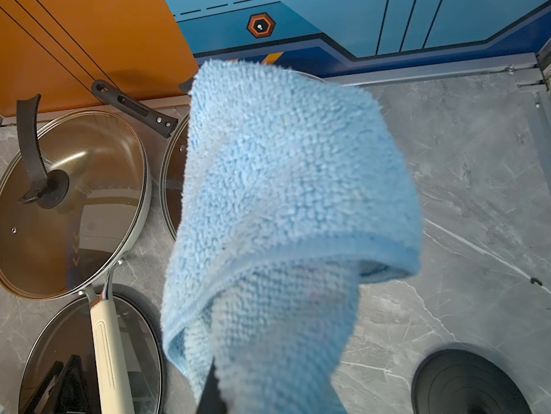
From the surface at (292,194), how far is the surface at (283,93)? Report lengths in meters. About 0.031 meters.
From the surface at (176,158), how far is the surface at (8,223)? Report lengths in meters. About 0.336 meters.
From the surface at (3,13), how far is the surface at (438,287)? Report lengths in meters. About 0.779 meters.
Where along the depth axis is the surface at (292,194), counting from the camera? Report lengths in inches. About 3.0 inches.
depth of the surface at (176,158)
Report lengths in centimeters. About 43.1 centimeters.
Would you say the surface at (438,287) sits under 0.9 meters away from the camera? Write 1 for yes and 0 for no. 1
